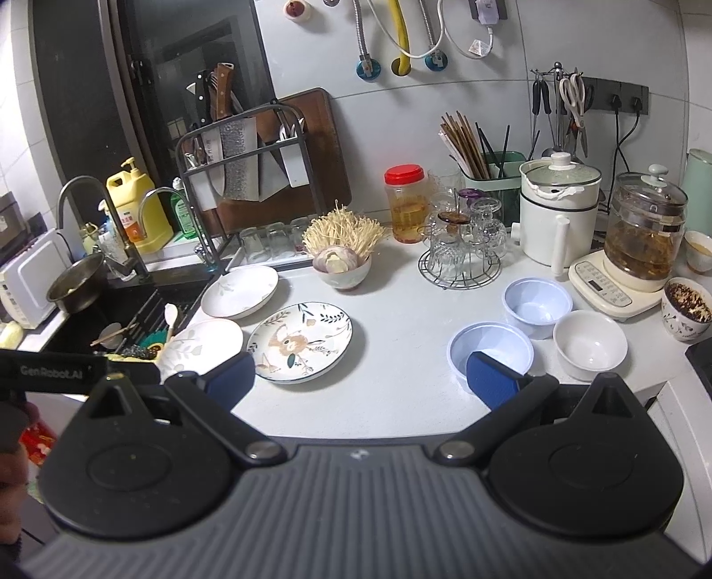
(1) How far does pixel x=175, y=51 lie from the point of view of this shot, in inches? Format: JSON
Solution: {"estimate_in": 28.9}
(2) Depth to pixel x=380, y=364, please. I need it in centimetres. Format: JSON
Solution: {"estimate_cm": 48.3}
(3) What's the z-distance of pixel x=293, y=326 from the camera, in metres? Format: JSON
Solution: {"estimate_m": 0.581}
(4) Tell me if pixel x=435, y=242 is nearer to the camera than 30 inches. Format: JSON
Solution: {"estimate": true}
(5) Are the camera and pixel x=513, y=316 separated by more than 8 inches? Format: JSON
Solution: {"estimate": true}
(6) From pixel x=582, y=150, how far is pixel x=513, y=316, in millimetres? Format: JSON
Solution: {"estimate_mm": 475}
